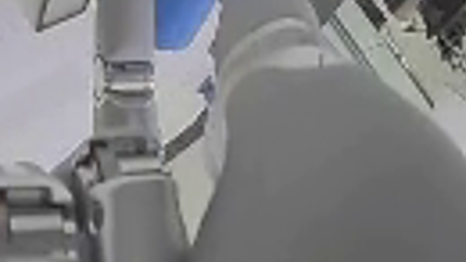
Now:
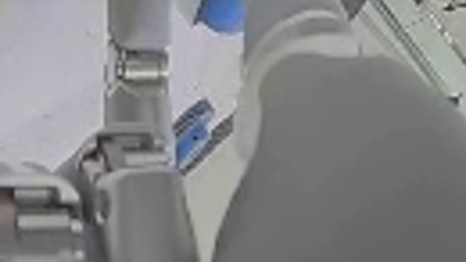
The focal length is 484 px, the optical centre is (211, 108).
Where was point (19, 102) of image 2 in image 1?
out of view
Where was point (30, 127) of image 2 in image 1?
out of view
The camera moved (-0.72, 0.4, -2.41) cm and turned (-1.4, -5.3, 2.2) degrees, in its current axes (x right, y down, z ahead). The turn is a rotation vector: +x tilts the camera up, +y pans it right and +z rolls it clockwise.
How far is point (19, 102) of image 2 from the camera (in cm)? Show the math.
Match in image 1: out of view, so can't triangulate
Depth by eye ~ 16.6 cm
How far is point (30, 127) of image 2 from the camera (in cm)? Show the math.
Match in image 1: out of view, so can't triangulate
Depth by eye ~ 18.4 cm
